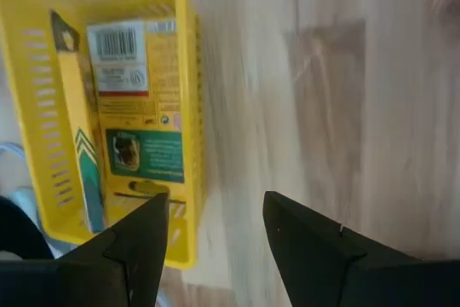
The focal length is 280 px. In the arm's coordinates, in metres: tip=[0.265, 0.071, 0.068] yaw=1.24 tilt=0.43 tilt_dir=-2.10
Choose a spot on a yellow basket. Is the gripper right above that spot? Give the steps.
Yellow basket: at (23, 15)
Spot straight below the gripper: (260, 155)
Error right in the image: about -0.127 m
Error up in the image: about 0.083 m
Image right, in the arm's axes = (cos(yaw), sin(yaw)) = (cos(1.24), sin(1.24)) = (0.325, 0.946)
Image up, in the arm's axes = (-sin(yaw), cos(yaw)) = (-0.946, 0.325)
Move = error right * image right + error up * image up = -0.127 * (0.325, 0.946) + 0.083 * (-0.946, 0.325) = (-0.120, -0.093) m
Target = tip + move = (0.265, 0.071) + (-0.120, -0.093) = (0.145, -0.022) m
Distance to move = sqrt((-0.120)^2 + (-0.093)^2) = 0.152 m
Lined up (within 0.02 m)? 0.152 >= 0.02, so no
